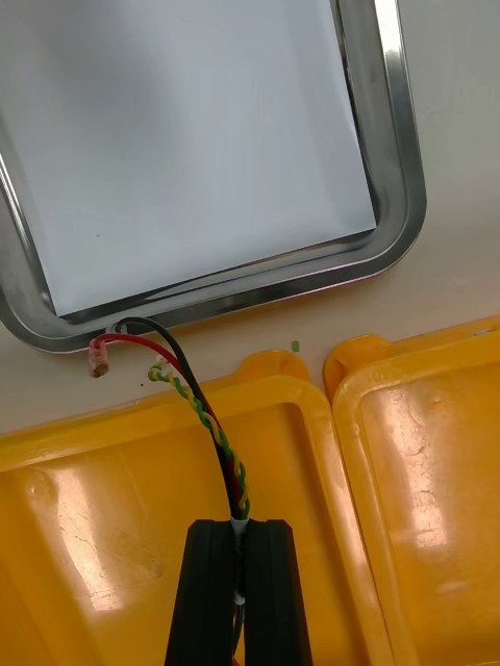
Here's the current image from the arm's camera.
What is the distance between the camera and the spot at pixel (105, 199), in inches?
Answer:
10.0 in.
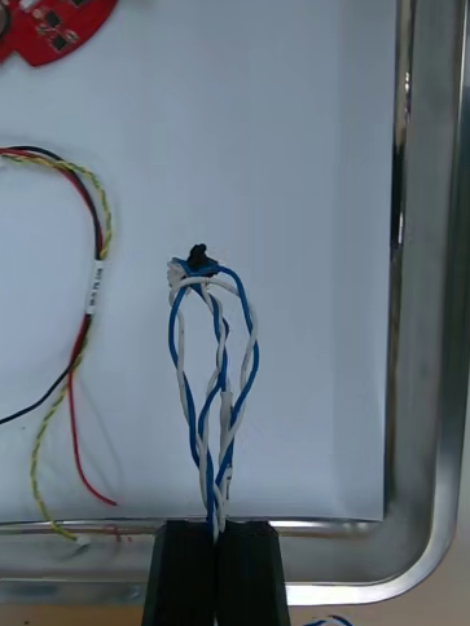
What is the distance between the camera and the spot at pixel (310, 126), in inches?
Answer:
8.4 in.
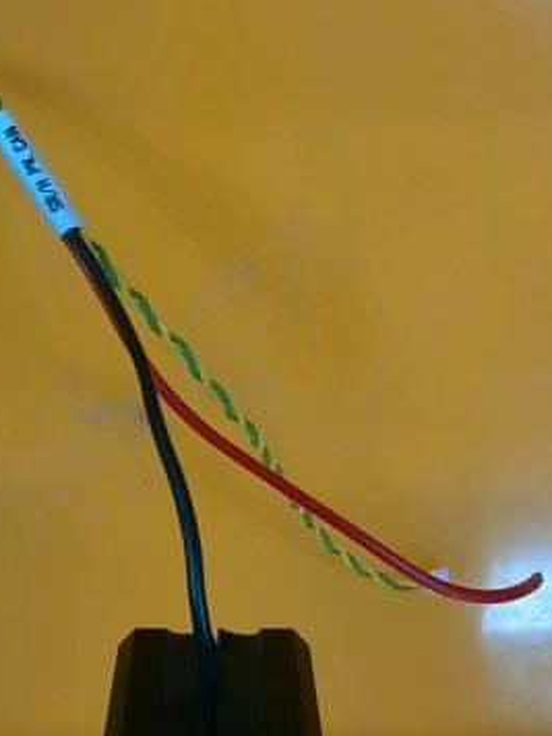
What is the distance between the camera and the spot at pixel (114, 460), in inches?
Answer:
6.9 in.
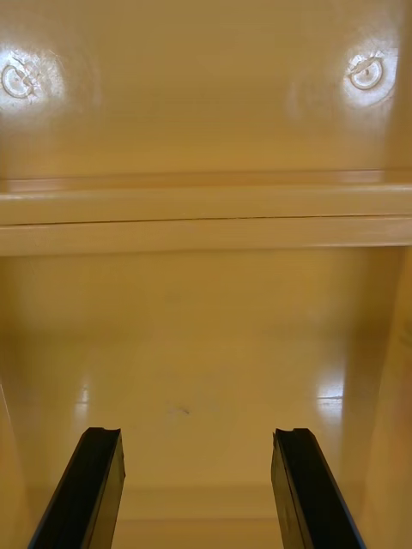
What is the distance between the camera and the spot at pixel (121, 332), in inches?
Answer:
9.9 in.
